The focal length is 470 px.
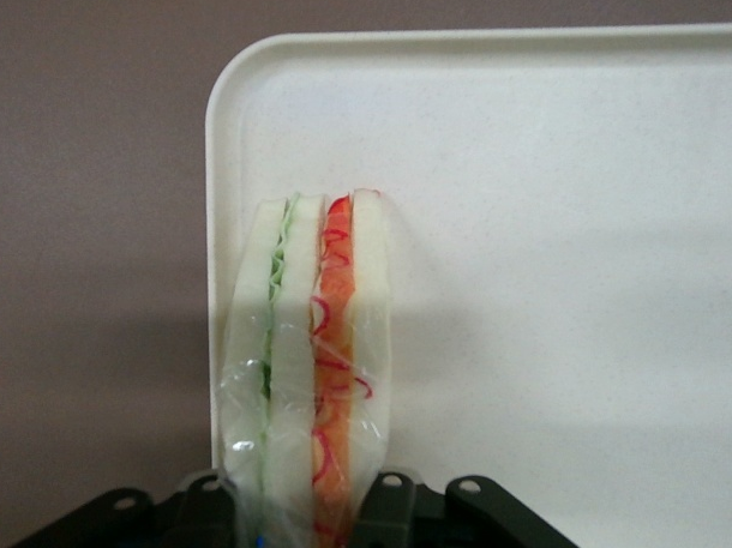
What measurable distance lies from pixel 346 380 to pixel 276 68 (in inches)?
5.13

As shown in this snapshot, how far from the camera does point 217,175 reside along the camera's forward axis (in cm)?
19.3

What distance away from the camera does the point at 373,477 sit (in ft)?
0.374

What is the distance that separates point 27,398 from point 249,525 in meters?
0.157

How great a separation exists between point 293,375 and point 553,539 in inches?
2.78

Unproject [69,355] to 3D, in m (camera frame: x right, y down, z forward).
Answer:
(-0.134, 0.037, 0.209)

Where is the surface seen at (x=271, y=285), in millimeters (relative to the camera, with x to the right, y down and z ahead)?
(-28, 4, 137)

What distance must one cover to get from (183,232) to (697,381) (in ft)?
0.715

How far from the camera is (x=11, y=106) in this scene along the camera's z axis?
0.203m

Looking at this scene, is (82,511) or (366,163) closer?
(82,511)

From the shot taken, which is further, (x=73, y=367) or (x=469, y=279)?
(x=73, y=367)

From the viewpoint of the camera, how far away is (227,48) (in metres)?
0.191

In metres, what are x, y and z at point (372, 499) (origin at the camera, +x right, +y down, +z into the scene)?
(0.002, 0.052, 0.105)

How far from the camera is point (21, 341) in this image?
0.211 m

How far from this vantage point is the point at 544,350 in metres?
0.185

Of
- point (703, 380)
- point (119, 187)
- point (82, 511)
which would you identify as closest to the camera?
point (82, 511)

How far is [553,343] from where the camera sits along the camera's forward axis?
0.184 meters

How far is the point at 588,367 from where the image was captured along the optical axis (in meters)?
0.184

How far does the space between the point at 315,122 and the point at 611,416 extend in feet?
0.551

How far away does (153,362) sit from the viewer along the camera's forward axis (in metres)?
0.205

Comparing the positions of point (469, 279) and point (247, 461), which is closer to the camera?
point (247, 461)

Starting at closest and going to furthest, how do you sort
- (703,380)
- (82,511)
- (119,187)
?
(82,511) < (703,380) < (119,187)

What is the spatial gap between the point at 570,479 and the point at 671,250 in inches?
3.94
